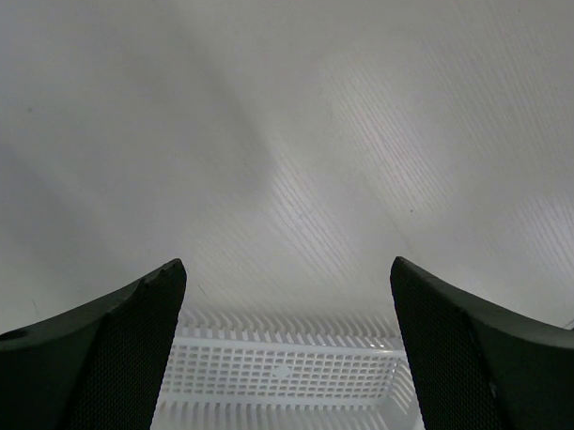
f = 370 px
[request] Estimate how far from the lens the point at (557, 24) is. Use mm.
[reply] 307 millimeters
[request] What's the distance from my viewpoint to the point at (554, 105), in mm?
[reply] 327 millimeters
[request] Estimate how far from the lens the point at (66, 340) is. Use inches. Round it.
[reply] 3 inches
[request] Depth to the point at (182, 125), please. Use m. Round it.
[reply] 0.27 meters
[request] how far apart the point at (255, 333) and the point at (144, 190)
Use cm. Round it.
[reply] 15 centimeters
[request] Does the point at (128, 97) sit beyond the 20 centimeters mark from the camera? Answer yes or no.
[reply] yes
